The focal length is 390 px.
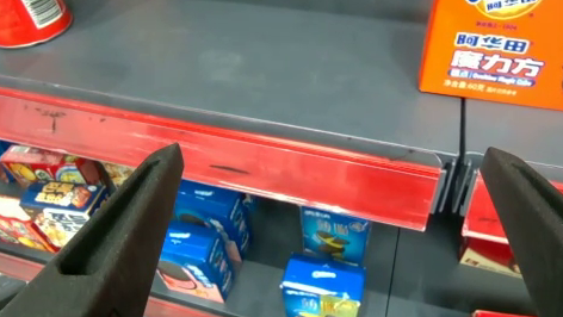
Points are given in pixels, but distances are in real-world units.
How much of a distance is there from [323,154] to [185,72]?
126 millimetres

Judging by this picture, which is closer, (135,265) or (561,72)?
(135,265)

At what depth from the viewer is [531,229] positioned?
0.298 ft

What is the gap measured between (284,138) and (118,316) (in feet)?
0.574

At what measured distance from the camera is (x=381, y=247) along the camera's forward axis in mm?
632

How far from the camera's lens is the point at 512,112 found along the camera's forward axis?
233 millimetres

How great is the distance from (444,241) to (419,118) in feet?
1.508

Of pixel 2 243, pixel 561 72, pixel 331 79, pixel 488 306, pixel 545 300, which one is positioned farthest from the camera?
pixel 2 243

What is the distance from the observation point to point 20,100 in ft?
0.954

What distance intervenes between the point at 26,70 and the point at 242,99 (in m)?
0.172

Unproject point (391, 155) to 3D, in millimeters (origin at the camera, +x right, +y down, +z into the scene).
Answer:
(65, -2, 226)

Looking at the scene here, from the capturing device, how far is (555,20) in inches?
7.71

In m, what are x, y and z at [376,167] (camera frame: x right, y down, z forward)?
(0.056, 0.005, 0.226)

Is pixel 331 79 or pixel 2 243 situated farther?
pixel 2 243

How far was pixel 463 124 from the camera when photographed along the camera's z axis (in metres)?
0.231

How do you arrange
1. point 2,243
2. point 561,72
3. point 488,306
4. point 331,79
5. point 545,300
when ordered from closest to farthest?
point 545,300
point 561,72
point 331,79
point 488,306
point 2,243

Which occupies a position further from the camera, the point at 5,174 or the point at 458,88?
the point at 5,174

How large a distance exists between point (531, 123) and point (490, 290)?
439 mm

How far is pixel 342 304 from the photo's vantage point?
468 millimetres

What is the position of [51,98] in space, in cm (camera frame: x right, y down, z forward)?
(-16.0, -4.2, 28.5)

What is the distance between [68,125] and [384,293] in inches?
19.08

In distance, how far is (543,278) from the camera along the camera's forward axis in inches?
3.41

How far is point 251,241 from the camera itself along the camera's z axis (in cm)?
64.8
